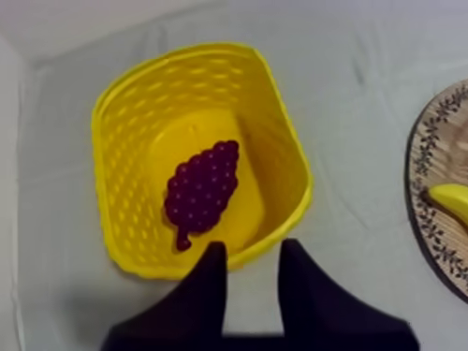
> Which vertical edge of the picture, right or left, is nearest to the basket at (121, 111)?
Left.
> Suppose the picture is shown in a mirror. Does the basket at (121, 111) then appear on the right?
Yes.
